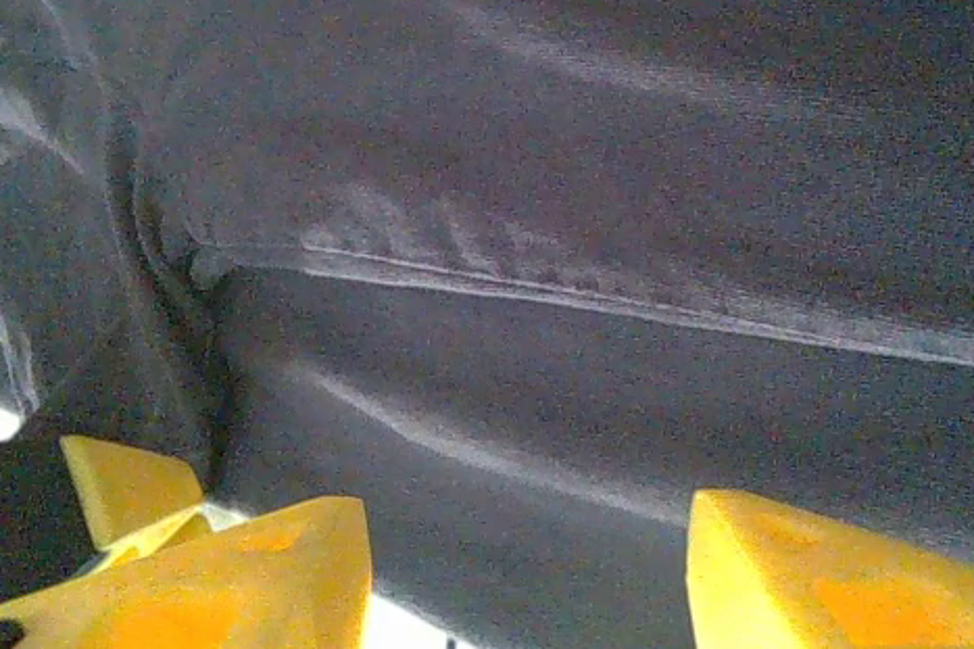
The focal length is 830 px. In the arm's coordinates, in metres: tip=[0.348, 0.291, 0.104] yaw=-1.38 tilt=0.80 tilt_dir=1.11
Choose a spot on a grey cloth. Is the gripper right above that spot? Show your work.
Grey cloth: pixel (526, 149)
Where the gripper would land: (810, 396)
Gap right in the picture ≈ -0.063 m
Gap up in the picture ≈ 0.052 m
Picture right, in the arm's axes = (cos(yaw), sin(yaw)) = (cos(-1.38), sin(-1.38)) = (0.190, -0.982)
Picture up, in the arm's axes = (-sin(yaw), cos(yaw)) = (0.982, 0.190)
Move = gap right × picture right + gap up × picture up = -0.063 × (0.190, -0.982) + 0.052 × (0.982, 0.190) = (0.039, 0.072) m
Goal = tip + move = (0.348, 0.291) + (0.039, 0.072) = (0.387, 0.363) m
Distance to move = √(0.039² + 0.072²) = 0.082 m
Lined up (within 0.02 m)? 0.082 ≥ 0.02, so no
